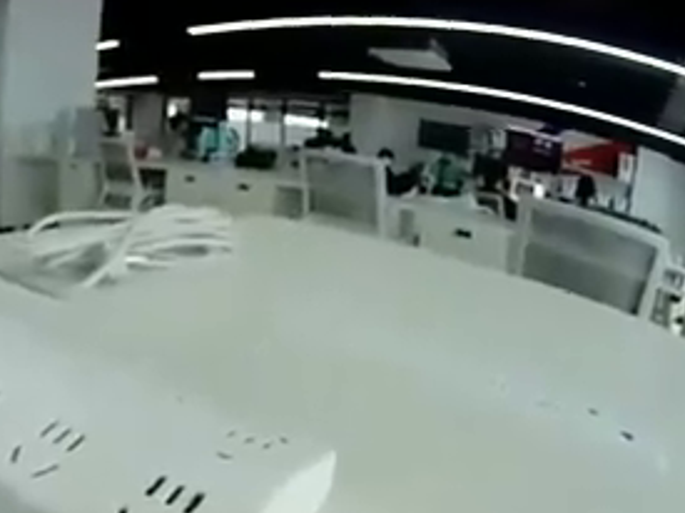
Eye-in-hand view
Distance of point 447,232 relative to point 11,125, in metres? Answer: approximately 3.648 m
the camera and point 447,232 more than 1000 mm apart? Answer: yes
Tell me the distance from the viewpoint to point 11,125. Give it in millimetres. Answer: approximately 3782 mm
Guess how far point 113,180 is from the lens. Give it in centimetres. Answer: approximately 337.2 cm
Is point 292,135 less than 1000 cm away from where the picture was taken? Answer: yes
